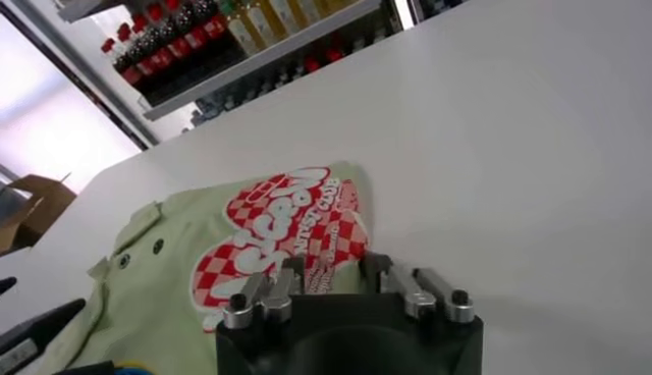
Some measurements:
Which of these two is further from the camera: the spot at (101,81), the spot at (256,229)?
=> The spot at (101,81)
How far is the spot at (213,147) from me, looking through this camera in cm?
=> 50.0 centimetres
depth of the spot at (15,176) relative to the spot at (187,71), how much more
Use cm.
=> 125.6 centimetres
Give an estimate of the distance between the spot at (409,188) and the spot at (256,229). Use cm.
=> 12.6 centimetres
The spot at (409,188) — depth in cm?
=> 26.7 centimetres
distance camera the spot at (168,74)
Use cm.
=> 111.0 centimetres
